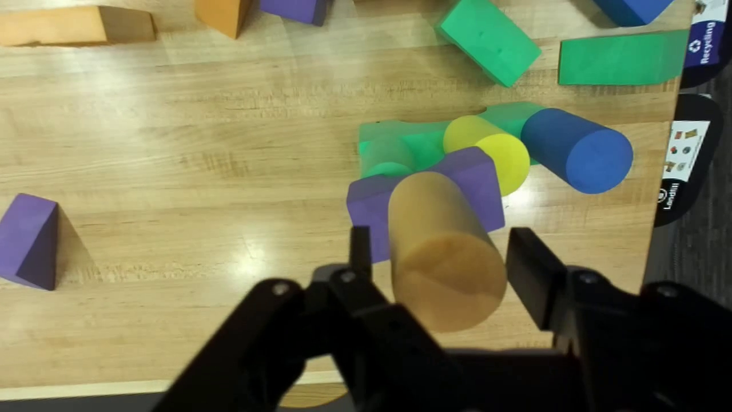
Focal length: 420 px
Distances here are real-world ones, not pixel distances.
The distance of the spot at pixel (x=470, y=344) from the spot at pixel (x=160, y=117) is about 389 millimetres.
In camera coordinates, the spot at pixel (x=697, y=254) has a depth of 1545 millimetres.
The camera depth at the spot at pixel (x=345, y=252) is 425 millimetres.
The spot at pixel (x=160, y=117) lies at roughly 376 millimetres from the camera.
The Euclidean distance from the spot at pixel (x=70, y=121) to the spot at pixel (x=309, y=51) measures 225 millimetres.
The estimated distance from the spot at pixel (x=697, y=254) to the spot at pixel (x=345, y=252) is 1676 millimetres.
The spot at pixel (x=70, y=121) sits 377 millimetres from the camera.
